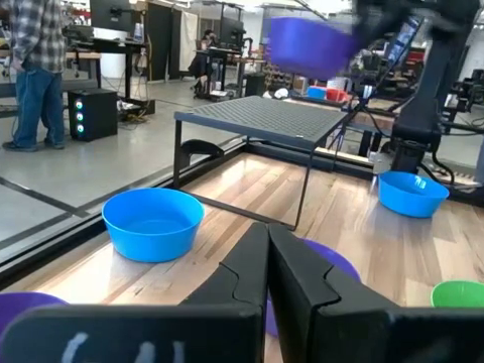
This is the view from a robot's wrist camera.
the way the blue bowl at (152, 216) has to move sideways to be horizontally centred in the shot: right.
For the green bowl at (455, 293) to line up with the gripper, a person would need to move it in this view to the left.
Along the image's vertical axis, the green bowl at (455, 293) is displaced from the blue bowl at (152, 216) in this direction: down.
